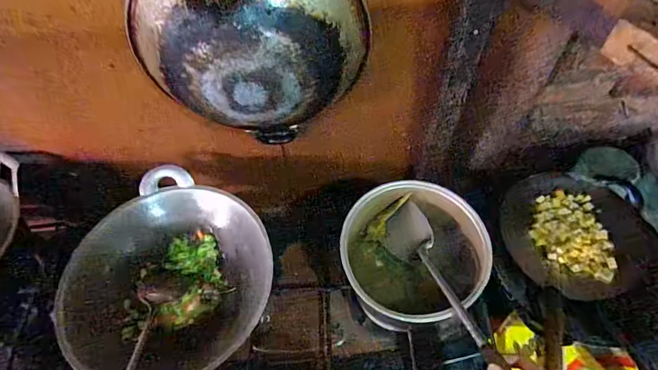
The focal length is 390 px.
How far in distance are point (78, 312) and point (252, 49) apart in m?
0.54

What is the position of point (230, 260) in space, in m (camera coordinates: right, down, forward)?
(-0.183, 0.141, 0.733)

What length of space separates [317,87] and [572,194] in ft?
1.91

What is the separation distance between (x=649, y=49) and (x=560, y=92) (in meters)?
0.49

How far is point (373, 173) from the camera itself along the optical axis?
95.9 cm

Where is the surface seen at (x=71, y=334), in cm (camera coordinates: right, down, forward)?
(-43.3, 25.2, 66.4)

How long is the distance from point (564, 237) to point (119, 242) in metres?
0.86

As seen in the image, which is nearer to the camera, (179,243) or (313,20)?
(313,20)

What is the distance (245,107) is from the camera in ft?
1.84

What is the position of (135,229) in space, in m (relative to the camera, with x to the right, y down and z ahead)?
(-0.372, 0.086, 0.759)

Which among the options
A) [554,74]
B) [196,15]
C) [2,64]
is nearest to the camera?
[196,15]

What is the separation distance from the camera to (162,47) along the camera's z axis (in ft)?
1.74

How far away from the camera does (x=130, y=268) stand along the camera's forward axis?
2.438 ft

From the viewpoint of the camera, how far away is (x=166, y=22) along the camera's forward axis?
497 mm

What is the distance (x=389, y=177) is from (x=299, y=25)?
51.0 centimetres

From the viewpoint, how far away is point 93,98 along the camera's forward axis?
702 millimetres

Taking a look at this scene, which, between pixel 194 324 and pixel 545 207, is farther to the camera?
pixel 545 207

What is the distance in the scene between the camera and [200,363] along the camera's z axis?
67.3cm

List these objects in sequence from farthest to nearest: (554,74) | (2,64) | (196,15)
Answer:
(554,74) > (2,64) > (196,15)

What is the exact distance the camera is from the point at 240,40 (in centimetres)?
49.7

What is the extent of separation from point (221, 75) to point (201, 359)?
0.48 m

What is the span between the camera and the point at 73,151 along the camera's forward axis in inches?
30.99
